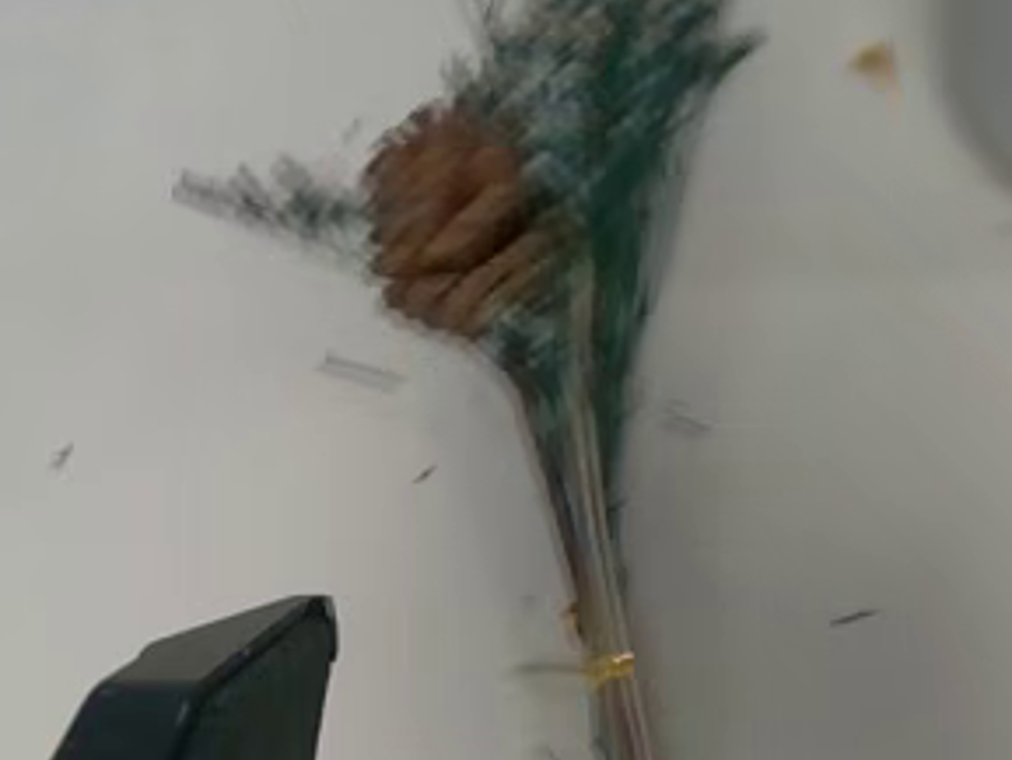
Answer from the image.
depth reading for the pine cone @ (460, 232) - 22 cm
